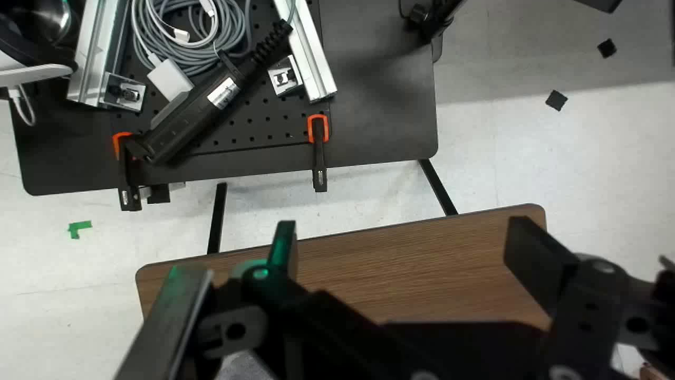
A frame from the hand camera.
(1) What distance is the spot at pixel [206, 60] from the camera at? A rough figure will do.
Solution: Looks like 53 cm.
(2) In this photo, does the brown tabletop at [401, 275] lie less than 100 cm from the point the shot was taken from? Write 1 for yes and 0 for no.
Solution: 1
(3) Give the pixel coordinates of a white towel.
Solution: I can't tell, because I don't see any white towel.
(4) Camera distance of the black table at [379, 121]? A rough figure will do.
Solution: It's 56 cm away.
